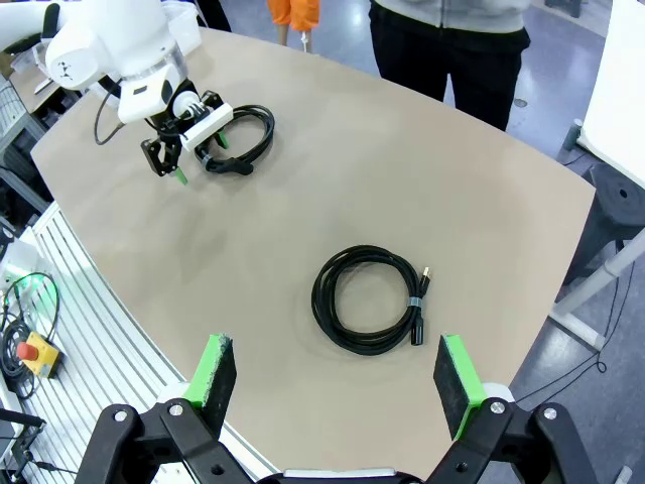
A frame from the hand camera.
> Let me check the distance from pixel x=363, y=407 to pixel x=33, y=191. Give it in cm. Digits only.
217
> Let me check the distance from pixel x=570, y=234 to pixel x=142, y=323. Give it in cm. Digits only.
64
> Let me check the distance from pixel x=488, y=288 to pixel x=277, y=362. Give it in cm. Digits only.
28
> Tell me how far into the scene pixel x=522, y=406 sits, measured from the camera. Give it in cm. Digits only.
108
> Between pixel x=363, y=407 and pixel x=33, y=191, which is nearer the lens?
pixel x=363, y=407
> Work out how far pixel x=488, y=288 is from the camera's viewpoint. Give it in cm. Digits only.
43
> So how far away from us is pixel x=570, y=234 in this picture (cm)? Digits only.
44
